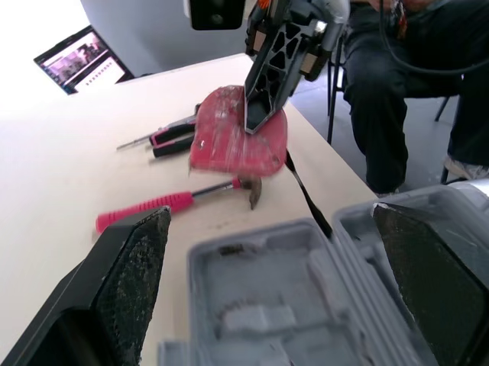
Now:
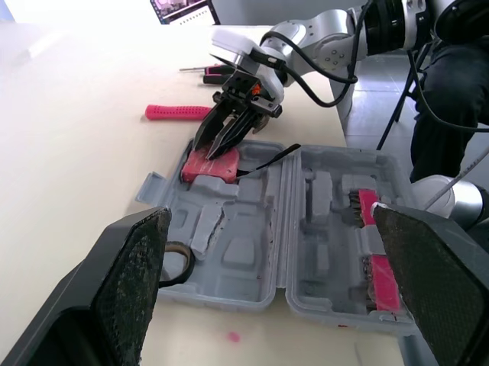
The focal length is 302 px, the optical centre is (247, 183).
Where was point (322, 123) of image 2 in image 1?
[328, 167]
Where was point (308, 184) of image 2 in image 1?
[374, 267]
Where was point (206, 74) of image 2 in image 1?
[154, 145]
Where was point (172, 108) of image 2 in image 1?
[133, 208]
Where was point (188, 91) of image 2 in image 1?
[140, 175]
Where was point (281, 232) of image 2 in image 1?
out of view
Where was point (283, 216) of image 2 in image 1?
[386, 341]
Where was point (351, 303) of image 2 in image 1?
out of view
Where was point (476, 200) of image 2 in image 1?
out of view
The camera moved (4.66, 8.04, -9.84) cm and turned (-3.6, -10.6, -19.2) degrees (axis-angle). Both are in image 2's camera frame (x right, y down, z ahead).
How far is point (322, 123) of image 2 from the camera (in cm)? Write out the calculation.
Match in image 1: (328, 167)
Lens distortion: small
Corrected for the turn = (328, 167) rotated by (3.6, 10.6, 19.2) degrees = (395, 186)
Parallax in x = 395 - 322 = 73 px
Pixels from centre = 395 - 247 = 148 px
Depth = (focal length * move right - pixels from centre * move ahead) / parallax = (302 * 4.66 - 148 * (-9.84)) / 73 = (1407.32 - (-1456.32)) / 73 = 2863.64 / 73 = 39.2 cm
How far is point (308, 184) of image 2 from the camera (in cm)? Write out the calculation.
Match in image 1: (374, 267)
Lens distortion: small
Corrected for the turn = (374, 267) rotated by (3.6, 10.6, 19.2) degrees = (406, 303)
Parallax in y = 303 - 184 = 119 px
Pixels from centre = 303 - 183 = 120 px
Depth = (focal length * move down - pixels from centre * move ahead) / parallax = (302 * 8.04 - 120 * (-9.84)) / 119 = (2428.08 - (-1180.8)) / 119 = 3608.88 / 119 = 30.3 cm
